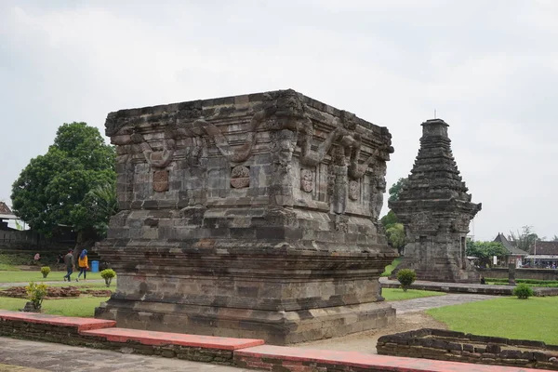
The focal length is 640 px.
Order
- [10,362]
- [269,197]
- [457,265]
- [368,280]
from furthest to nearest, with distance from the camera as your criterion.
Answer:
[457,265] → [368,280] → [269,197] → [10,362]

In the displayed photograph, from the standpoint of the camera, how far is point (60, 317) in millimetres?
12492

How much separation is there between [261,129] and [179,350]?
4.30 metres

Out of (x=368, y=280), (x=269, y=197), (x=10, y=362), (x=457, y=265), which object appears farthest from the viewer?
(x=457, y=265)

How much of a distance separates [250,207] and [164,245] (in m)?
2.01

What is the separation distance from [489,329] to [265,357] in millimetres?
6985

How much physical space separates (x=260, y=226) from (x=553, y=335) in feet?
22.6

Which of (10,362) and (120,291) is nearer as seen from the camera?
(10,362)

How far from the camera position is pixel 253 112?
12102 millimetres

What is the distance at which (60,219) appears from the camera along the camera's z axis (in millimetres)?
43812

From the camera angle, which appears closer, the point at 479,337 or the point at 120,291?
the point at 479,337

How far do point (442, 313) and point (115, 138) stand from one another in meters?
10.2

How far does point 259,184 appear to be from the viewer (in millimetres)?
12039

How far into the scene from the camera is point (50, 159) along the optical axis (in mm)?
45125

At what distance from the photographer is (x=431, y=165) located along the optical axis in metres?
37.5

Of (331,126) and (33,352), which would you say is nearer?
(33,352)

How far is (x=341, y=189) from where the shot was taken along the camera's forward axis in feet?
44.1

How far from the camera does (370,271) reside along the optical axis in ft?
47.0

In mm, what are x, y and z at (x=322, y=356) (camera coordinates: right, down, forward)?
(610, 2408, 9016)

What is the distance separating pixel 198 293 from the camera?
489 inches

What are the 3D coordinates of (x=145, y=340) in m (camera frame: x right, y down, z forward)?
(-2.21, 2.56, 10.57)

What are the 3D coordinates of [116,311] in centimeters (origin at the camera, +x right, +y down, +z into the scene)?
(-338, 260, 1330)

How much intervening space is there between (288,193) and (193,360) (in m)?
3.42
